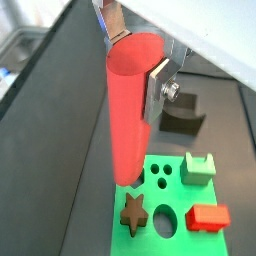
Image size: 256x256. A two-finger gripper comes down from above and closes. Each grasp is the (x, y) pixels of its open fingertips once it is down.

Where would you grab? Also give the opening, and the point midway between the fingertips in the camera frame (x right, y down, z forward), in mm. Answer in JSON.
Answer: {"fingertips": [[190, 202], [221, 237]], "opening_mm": 70, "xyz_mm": [162, 136, 314]}

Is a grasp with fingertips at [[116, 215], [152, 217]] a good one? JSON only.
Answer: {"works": true}

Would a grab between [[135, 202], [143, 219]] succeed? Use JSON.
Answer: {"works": false, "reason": "finger_hits_object"}

